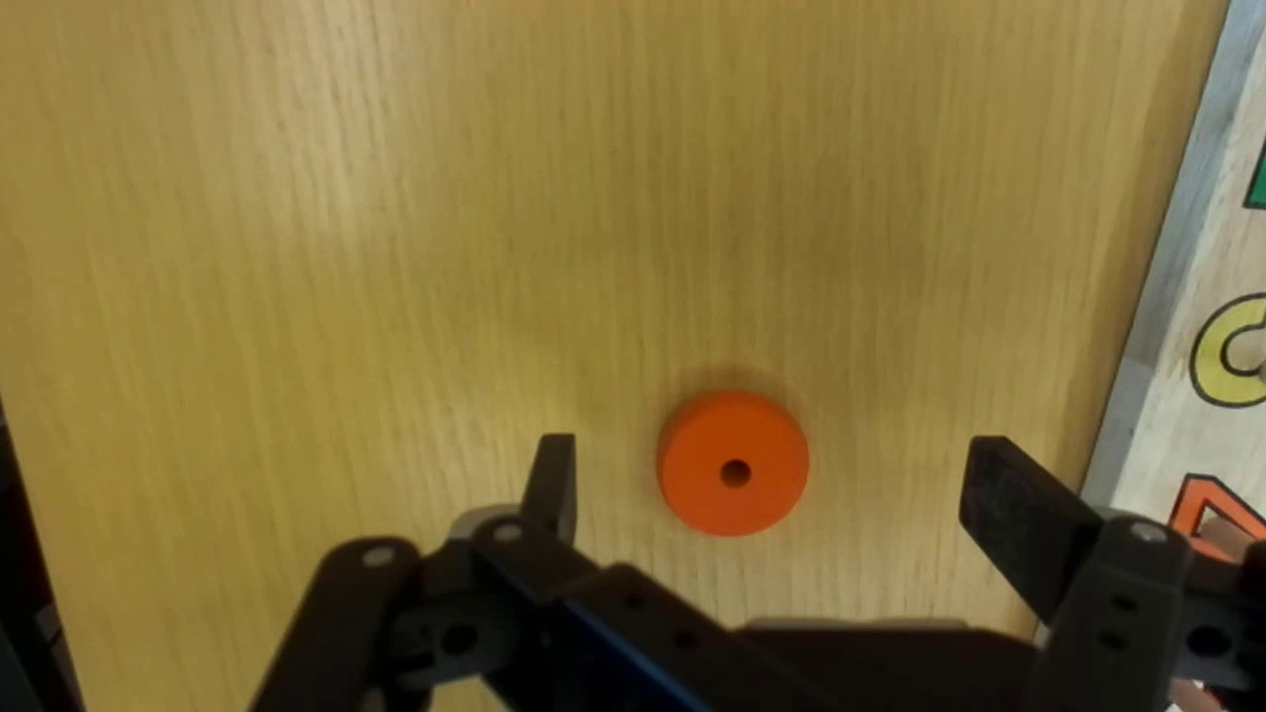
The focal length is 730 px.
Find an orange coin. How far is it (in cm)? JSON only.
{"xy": [733, 446], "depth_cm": 17.3}
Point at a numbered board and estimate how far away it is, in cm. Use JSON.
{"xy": [1206, 278], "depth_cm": 16.1}
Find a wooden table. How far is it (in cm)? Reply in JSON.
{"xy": [395, 247], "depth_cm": 16.9}
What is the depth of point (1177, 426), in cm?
17.0
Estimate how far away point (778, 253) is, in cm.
17.0
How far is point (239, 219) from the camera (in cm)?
16.6
